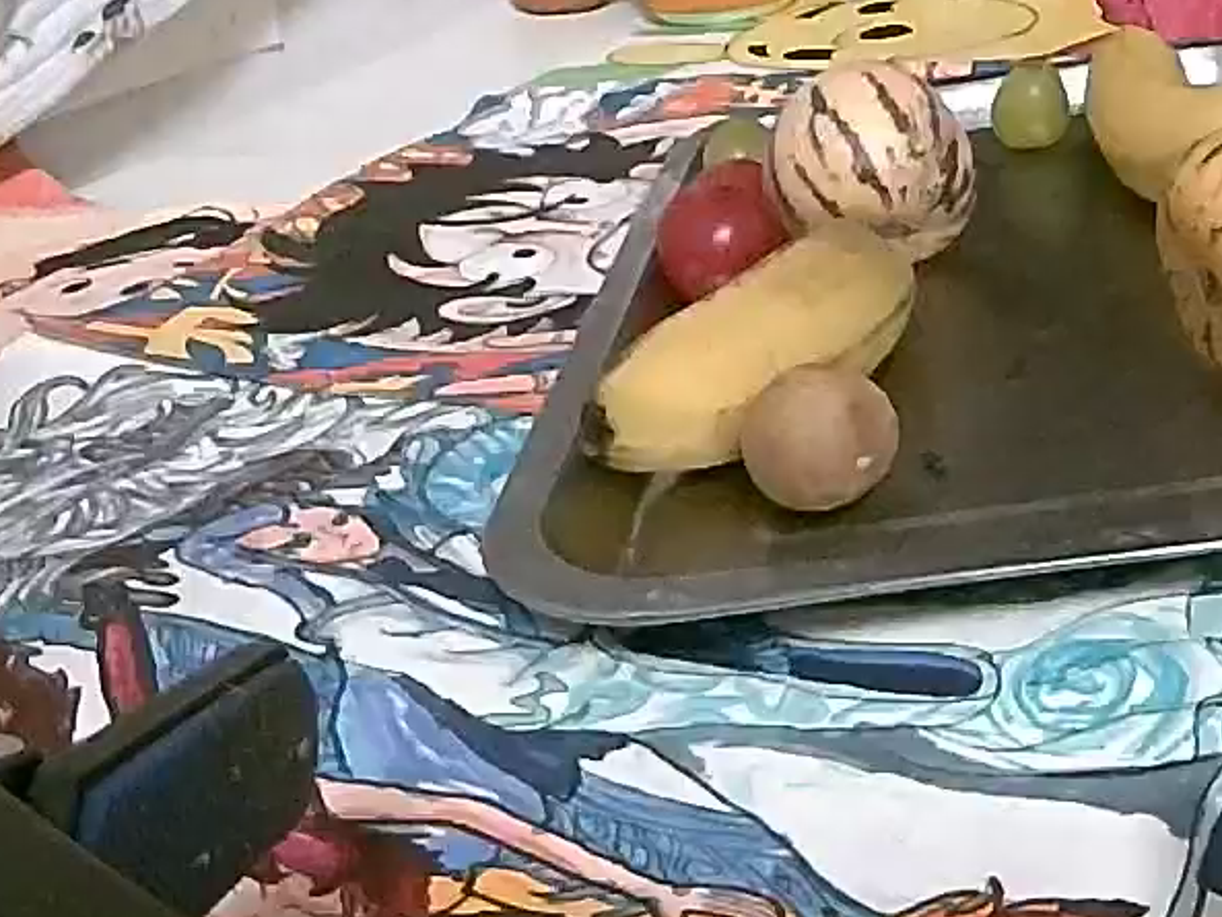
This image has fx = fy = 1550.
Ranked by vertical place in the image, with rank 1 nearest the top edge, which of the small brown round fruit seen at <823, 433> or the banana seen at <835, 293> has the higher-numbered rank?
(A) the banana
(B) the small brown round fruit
(B) the small brown round fruit
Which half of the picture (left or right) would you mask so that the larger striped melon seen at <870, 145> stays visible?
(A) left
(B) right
(A) left
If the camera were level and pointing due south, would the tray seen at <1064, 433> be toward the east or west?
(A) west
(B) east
(A) west
